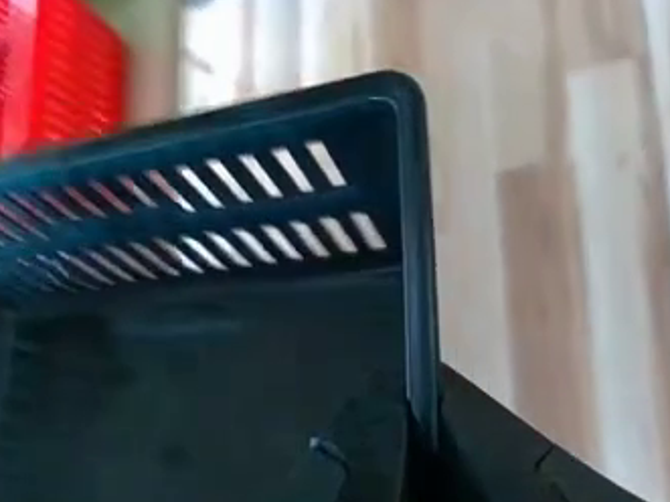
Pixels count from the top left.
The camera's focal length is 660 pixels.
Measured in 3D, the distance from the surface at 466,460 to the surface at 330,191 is 8.3 centimeters.
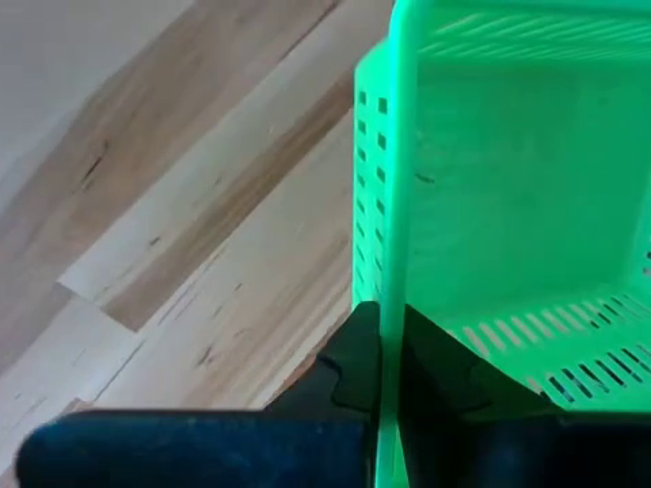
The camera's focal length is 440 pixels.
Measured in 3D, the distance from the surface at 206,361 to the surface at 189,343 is 1.5 centimeters.
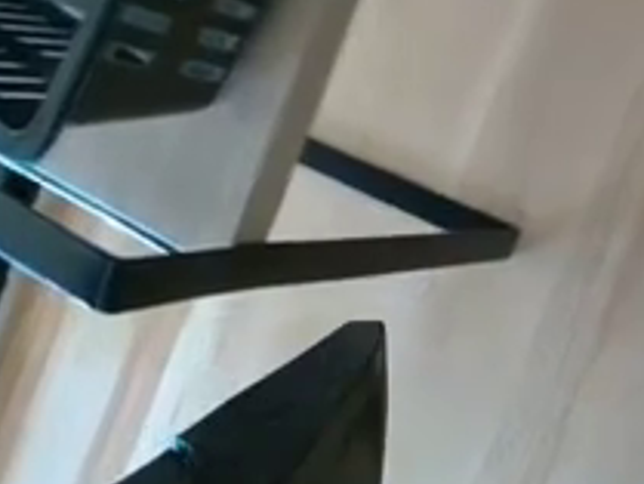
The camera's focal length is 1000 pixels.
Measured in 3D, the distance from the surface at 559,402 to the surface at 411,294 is 6.6 centimeters.
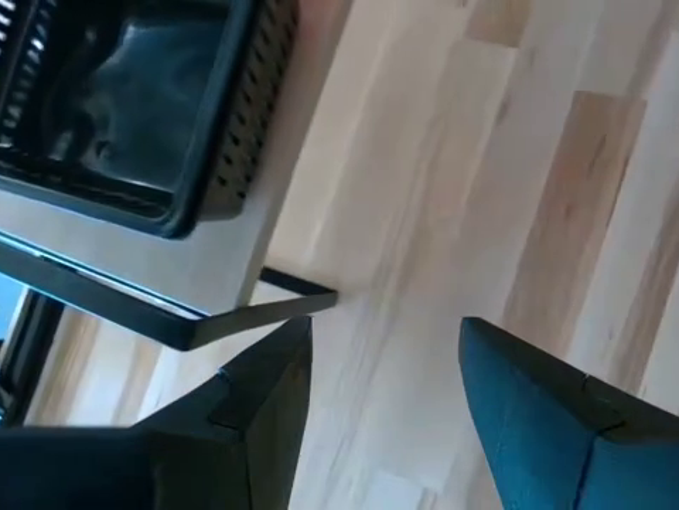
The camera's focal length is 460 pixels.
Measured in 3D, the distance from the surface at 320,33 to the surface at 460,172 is 15.9 centimeters.
